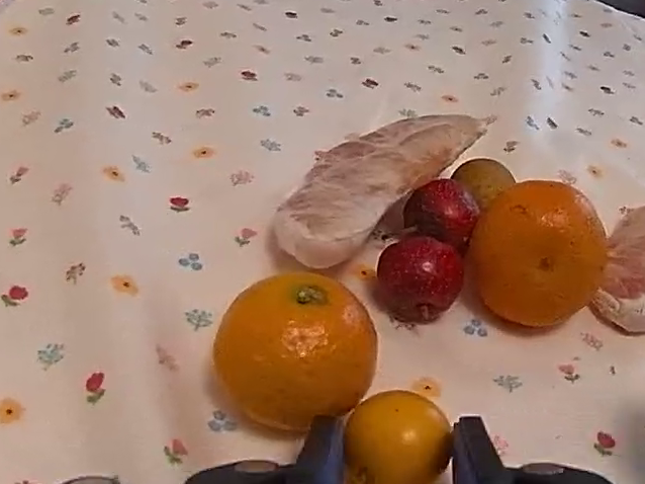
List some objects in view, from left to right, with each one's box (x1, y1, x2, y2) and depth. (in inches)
peeled citrus segment: [273, 115, 490, 269]; 9.1 in
dark red fruit: [375, 236, 463, 323]; 8.4 in
dark red fruit: [403, 178, 480, 252]; 9.1 in

